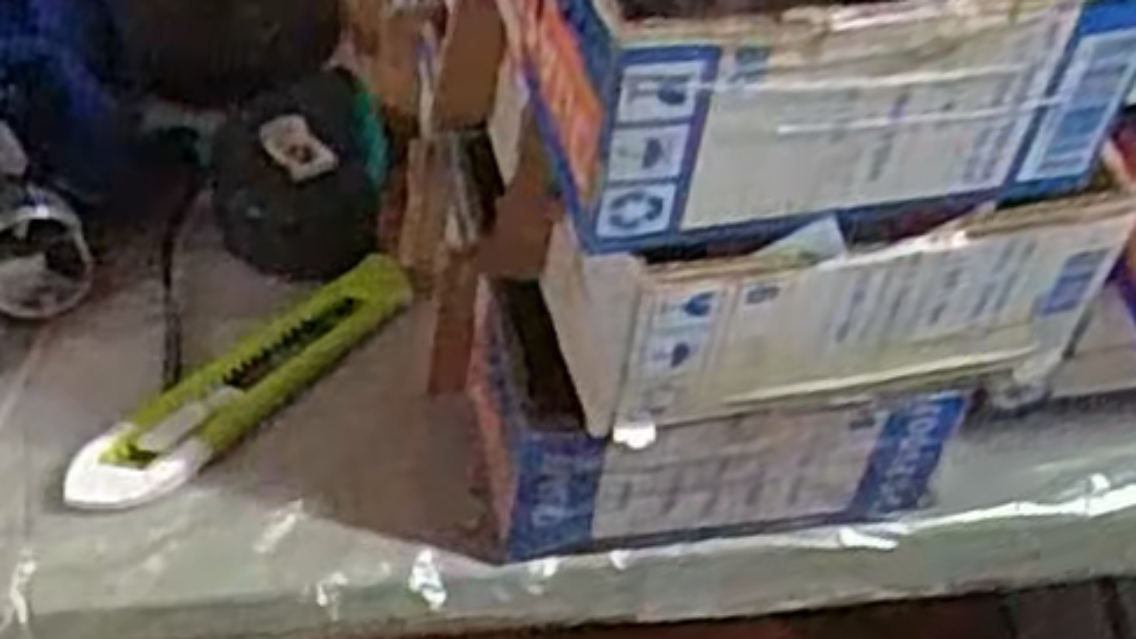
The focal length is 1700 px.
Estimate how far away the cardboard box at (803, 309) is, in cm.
51.0
